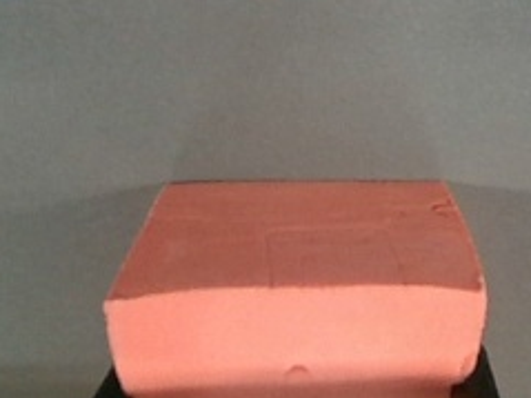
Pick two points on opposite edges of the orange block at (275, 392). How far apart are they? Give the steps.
Real size ≈ 5.2 cm
Edges: (129, 392), (447, 392)
Apparent size = 447 − 129 = 318 px
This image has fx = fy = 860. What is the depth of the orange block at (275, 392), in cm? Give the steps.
Depth = focal length × real size ÷ apparent size = 860 × 5.2 ÷ 318 = 14.1 cm
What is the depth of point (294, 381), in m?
0.140
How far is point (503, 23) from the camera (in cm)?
18.4
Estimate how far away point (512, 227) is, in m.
0.193
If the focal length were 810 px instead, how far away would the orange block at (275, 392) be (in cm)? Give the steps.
Depth = focal length × real size ÷ apparent size = 810 × 5.2 ÷ 318 = 13.2 cm
